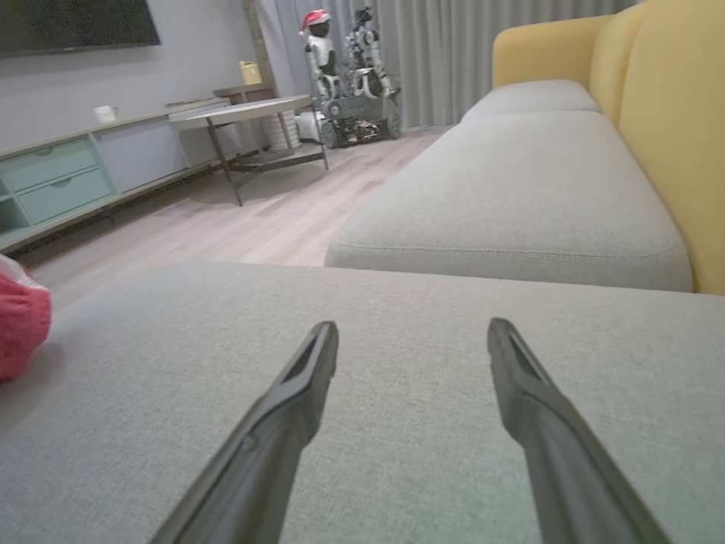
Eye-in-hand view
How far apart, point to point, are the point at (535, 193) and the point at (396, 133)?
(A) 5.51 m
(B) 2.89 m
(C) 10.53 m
(B)
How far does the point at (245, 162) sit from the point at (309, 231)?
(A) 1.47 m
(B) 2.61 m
(A)
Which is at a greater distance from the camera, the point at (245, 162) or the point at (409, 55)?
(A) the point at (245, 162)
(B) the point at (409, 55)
(B)
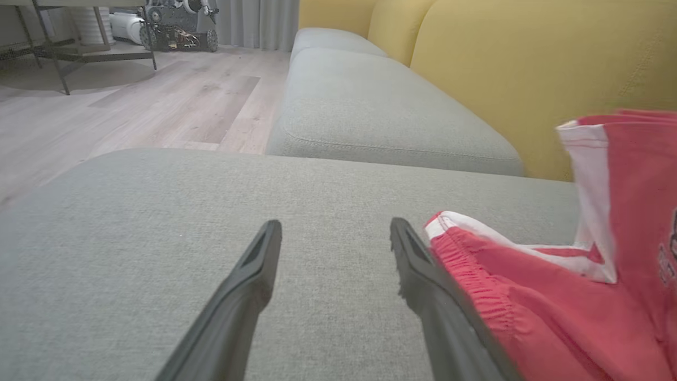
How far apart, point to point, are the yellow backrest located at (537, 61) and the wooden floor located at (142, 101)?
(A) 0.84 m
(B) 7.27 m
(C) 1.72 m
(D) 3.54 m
(C)
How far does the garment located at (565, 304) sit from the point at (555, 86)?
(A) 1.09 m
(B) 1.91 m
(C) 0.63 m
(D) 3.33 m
(C)
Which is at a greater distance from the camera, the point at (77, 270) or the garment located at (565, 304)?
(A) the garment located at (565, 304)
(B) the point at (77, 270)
(B)
